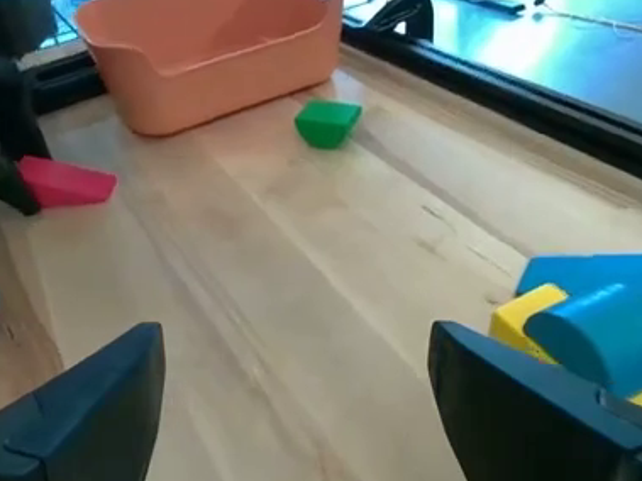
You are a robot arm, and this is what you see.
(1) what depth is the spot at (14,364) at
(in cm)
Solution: It's 24.8 centimetres away.
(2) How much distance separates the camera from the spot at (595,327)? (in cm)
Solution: 18.7 centimetres from the camera.
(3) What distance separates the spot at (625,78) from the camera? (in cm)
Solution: Its depth is about 221.5 centimetres.
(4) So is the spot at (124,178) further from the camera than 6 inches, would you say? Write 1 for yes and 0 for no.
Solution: 1
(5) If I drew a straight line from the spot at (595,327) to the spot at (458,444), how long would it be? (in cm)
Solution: Looks like 11.0 centimetres.
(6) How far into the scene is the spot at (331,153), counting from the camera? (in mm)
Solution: 377 millimetres from the camera.
